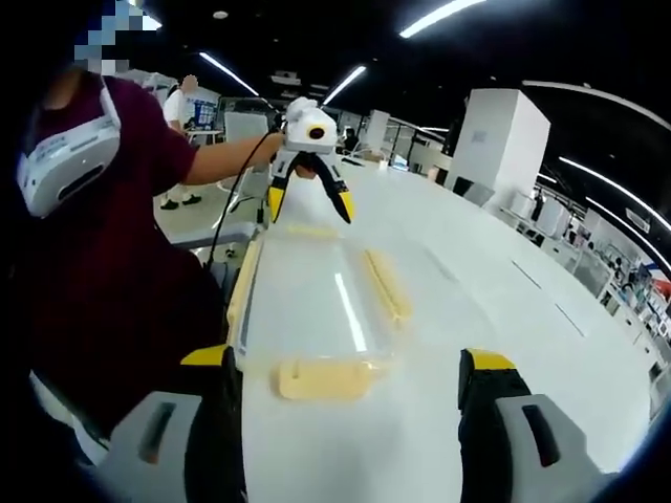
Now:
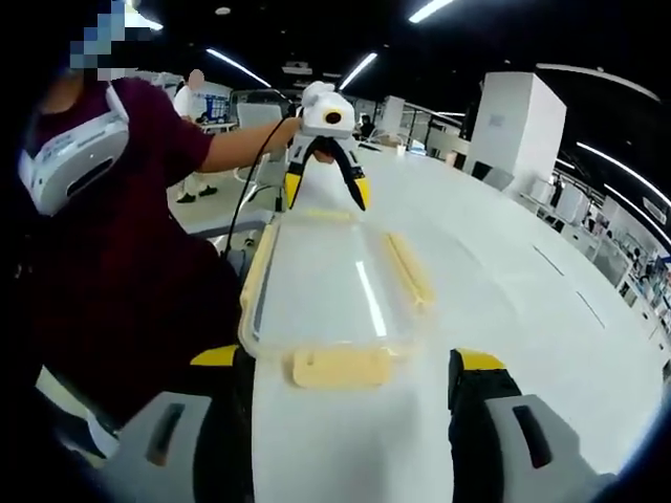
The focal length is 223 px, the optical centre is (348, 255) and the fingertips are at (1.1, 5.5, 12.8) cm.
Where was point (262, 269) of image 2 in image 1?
[248, 284]
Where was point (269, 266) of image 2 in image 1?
[254, 281]
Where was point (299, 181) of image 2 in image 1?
[282, 196]
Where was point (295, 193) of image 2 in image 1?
[278, 207]
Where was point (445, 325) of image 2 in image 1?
[421, 340]
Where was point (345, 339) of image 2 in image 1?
[326, 354]
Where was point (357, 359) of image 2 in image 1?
[339, 373]
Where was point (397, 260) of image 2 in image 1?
[375, 277]
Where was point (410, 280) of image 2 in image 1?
[387, 297]
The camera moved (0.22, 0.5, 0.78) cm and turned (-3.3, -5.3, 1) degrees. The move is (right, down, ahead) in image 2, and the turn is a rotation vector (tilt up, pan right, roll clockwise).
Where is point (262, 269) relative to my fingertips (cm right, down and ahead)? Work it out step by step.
In image 1: (248, 284)
Lens distortion: too large to triangulate
Estimated depth ≈ 18.9 cm
Right of the camera ≈ -7.7 cm
Down from the camera ≈ 1.3 cm
From the fingertips = (right, down, depth) − fingertips = (-7.7, 1.3, 18.9) − (1.1, 5.5, 12.8) = (-8.8, -4.2, 6.1) cm
Between the fingers? no
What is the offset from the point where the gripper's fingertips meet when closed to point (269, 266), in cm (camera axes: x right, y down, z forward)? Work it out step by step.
In image 1: (254, 281)
Lens distortion: small
With the camera's turn undone = (254, 281) rotated by (3.3, 5.3, -1) degrees = (278, 269)
Shift in x = 278 − 269 = 9 px, too small to triangulate
Estimated depth ≈ 20.3 cm
Right of the camera ≈ -7.5 cm
Down from the camera ≈ 1.1 cm
From the fingertips = (right, down, depth) − fingertips = (-7.5, 1.1, 20.3) − (1.1, 5.5, 12.8) = (-8.6, -4.4, 7.5) cm
Between the fingers? no
